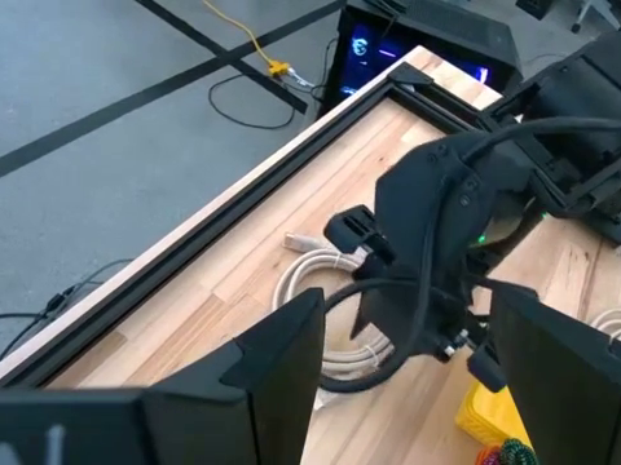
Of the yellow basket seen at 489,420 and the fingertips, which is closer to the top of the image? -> The fingertips.
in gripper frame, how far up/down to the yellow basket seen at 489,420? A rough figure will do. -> 0.22m down.
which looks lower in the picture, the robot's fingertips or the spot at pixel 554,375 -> The spot at pixel 554,375.
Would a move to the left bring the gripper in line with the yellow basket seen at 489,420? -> No.
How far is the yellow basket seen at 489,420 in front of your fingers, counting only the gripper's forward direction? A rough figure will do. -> 0.19m.
